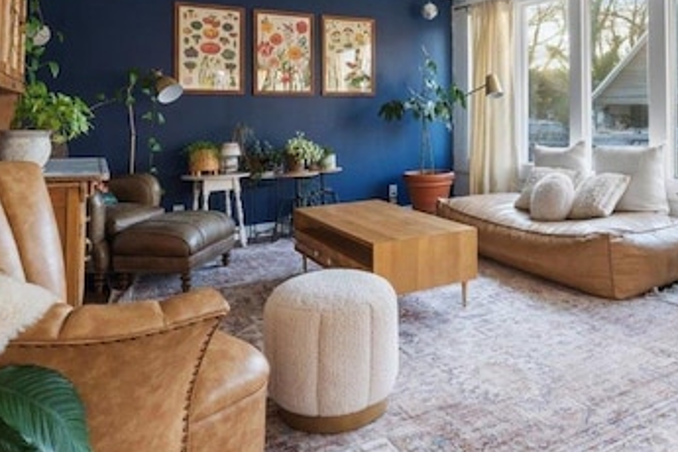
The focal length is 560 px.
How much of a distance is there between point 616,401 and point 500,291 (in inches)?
54.6

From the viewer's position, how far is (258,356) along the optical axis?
5.59 ft

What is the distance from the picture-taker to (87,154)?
16.1 ft

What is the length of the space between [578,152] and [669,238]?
1330 mm

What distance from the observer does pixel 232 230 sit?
13.6 ft

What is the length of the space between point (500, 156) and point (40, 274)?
437cm

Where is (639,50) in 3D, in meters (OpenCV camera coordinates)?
(2.38, -1.39, 4.07)

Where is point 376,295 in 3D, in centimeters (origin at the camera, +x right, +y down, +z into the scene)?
(15, 24, 206)

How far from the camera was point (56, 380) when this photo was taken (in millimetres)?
1088

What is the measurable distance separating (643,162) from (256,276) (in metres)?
2.84

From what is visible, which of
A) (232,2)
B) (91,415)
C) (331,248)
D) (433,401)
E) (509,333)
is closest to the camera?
(91,415)

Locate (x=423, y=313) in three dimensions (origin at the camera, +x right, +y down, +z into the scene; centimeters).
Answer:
(48, 47, 314)

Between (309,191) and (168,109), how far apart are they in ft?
4.80

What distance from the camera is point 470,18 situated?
18.7 feet

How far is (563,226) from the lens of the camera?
11.4 ft

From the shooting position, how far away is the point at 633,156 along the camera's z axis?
3.83 meters

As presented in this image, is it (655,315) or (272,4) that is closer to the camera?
(655,315)

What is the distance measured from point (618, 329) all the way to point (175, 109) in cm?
397

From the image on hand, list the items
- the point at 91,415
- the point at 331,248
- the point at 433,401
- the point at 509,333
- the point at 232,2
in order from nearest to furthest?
the point at 91,415, the point at 433,401, the point at 509,333, the point at 331,248, the point at 232,2

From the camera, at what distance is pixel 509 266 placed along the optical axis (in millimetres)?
3918

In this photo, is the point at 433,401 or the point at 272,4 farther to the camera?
the point at 272,4

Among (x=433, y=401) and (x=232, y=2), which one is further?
(x=232, y=2)

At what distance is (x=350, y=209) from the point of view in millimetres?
3823
